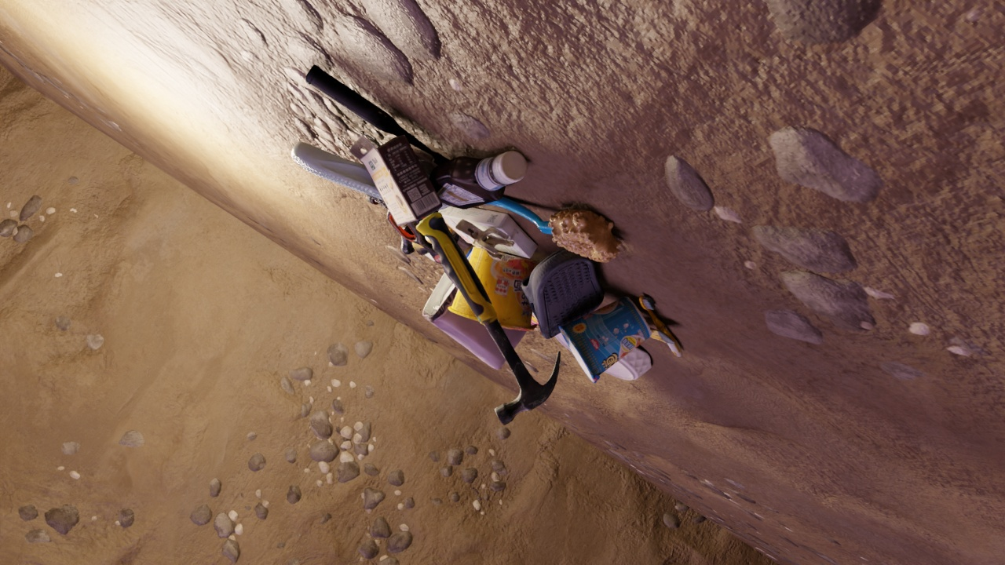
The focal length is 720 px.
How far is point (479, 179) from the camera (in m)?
0.875
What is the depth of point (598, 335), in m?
1.007
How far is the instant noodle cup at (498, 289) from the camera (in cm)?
114.1
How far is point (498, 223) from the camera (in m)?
1.095
